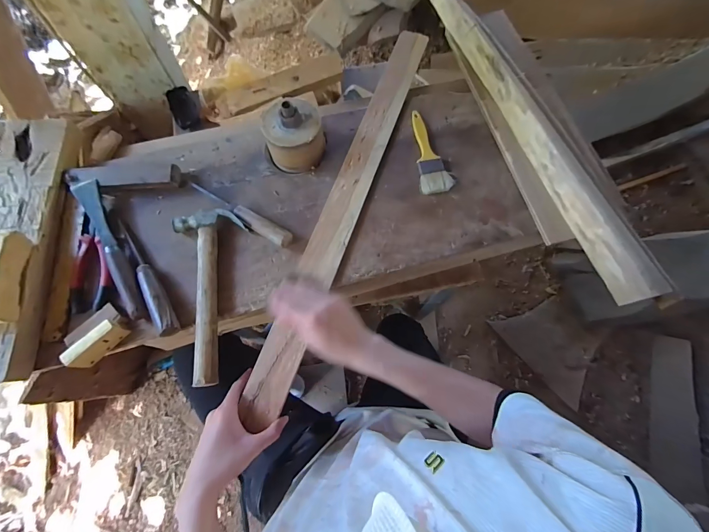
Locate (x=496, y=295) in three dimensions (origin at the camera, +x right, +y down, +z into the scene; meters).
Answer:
(0.565, 0.116, 1.296)

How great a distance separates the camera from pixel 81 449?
129.5 centimetres

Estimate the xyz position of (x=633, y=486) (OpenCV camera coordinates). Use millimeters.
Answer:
(179, 141, 209)

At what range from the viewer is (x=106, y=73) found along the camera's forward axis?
70.8 centimetres

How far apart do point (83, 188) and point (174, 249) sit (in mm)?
189

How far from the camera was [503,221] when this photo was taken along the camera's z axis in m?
0.576

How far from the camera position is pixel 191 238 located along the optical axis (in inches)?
22.12

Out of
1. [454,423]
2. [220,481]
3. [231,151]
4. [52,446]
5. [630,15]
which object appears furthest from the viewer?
[630,15]

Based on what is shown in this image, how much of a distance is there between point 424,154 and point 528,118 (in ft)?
0.609

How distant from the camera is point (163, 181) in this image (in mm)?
565

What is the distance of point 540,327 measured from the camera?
3.774 ft

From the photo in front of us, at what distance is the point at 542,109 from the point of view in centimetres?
57.7

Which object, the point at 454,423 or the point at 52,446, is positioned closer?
the point at 454,423

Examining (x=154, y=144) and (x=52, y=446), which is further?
(x=52, y=446)

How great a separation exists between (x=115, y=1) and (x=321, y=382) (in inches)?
43.03

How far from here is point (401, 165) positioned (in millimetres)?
603

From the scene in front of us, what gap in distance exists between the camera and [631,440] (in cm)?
106.6

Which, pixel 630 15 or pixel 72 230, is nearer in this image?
pixel 72 230

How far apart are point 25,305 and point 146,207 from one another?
0.227 m

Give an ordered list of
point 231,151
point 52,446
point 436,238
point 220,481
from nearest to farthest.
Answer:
point 220,481 < point 436,238 < point 231,151 < point 52,446

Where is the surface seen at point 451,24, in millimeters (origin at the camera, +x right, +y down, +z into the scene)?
(199, -496, 671)

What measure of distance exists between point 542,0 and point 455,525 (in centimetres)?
216.5

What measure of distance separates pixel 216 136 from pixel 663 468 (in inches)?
61.25
